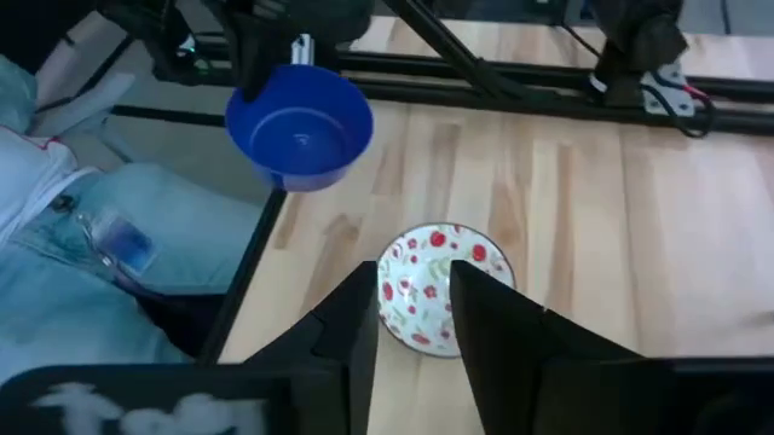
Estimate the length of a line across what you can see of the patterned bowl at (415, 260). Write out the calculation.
True size ≈ 11.7 cm
Opposite edges: (396, 336), (476, 231)
Apparent size = √((476 − 396)² + (336 − 231)²) = 132 px
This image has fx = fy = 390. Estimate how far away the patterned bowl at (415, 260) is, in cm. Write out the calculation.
Distance = focal length × true size / apparent size = 390 × 11.7 / 132 = 34.6 cm
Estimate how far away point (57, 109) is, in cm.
193.2
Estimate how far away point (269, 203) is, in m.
0.458
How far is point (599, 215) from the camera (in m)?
0.412
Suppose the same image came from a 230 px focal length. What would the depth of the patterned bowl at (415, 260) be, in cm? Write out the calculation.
Distance = focal length × true size / apparent size = 230 × 11.7 / 132 = 20.4 cm
